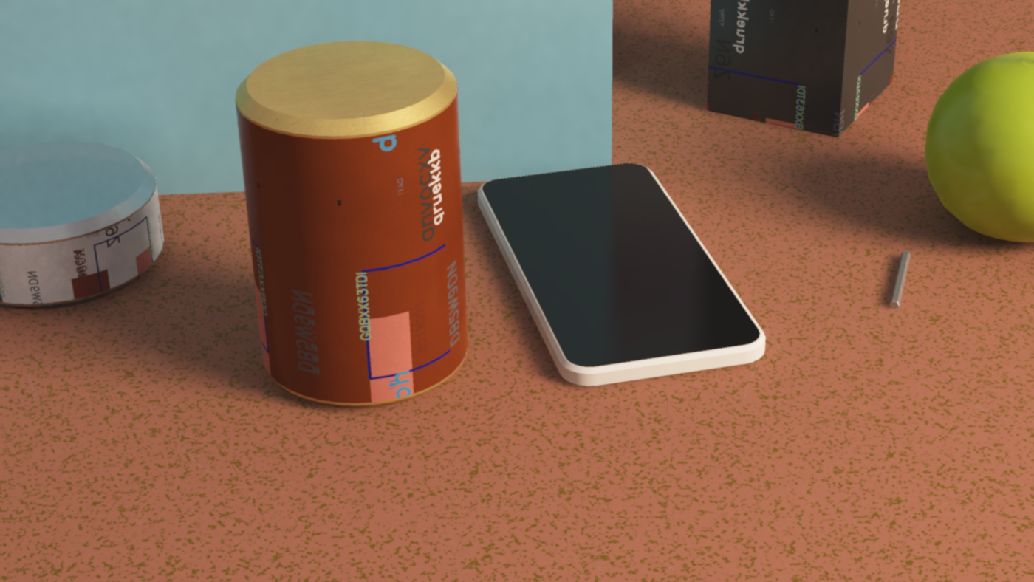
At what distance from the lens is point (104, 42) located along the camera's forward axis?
0.745 meters

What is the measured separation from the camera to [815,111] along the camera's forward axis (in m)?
0.815

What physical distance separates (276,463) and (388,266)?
7.5 centimetres

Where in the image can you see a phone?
(617, 276)

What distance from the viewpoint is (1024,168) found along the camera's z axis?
26.96 inches

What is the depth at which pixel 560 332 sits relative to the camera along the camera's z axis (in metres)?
0.659

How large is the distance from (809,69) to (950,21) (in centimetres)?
16.2

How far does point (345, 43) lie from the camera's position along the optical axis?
24.95 inches

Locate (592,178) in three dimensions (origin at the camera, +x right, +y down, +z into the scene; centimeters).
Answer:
(3.2, -4.7, 76.7)

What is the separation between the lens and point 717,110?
2.756 ft

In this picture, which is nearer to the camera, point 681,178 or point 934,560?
point 934,560

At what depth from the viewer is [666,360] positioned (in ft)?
2.109

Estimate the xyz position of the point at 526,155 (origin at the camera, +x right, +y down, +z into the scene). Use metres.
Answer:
(0.004, -0.058, 0.780)

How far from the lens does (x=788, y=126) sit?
82.5 cm

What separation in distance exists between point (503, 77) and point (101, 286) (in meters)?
0.188

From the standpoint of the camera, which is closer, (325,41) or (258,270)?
(258,270)

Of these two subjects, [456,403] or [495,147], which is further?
[495,147]

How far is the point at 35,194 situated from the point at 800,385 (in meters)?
0.301
